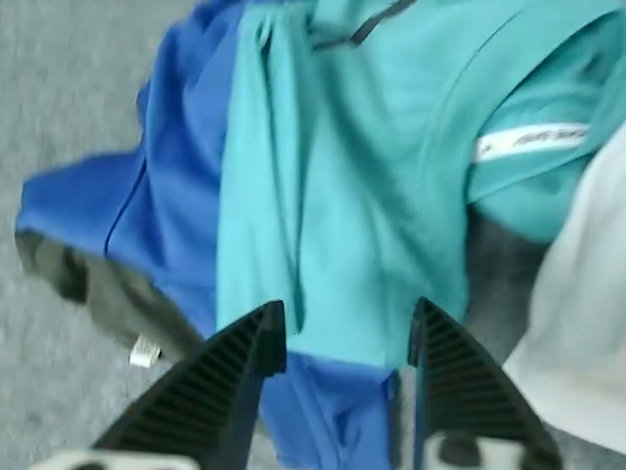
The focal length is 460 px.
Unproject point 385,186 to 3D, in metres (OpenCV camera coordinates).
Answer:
(0.028, -0.019, 0.179)

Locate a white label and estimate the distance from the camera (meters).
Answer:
[528, 139], 0.185 meters

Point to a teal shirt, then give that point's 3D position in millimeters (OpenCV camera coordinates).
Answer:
[365, 172], at (20, -24, 175)

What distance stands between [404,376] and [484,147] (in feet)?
0.347

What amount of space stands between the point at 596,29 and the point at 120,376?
27.8 centimetres

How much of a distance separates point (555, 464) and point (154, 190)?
16.4 centimetres

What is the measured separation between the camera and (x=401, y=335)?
0.557 feet

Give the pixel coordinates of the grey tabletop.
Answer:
(48, 91)

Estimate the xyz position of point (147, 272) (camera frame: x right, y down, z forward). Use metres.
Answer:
(-0.068, 0.015, 0.189)

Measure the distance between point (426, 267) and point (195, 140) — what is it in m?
0.104

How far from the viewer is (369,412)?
0.641 ft

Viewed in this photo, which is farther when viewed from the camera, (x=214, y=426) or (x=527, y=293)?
(x=527, y=293)

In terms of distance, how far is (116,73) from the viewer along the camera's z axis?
0.296 m

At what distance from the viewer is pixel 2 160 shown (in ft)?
1.031

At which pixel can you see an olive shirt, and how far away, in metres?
(98, 292), 0.232 metres

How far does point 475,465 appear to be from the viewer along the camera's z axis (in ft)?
0.232

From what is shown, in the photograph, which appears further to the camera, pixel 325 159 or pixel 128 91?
pixel 128 91

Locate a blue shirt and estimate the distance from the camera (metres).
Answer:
(170,194), 0.186 metres

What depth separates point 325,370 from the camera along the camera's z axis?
19.1 centimetres

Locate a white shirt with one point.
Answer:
[591, 327]

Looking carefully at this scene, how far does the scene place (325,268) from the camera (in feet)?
0.544

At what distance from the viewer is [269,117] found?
154 millimetres

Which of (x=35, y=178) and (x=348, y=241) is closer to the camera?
(x=348, y=241)
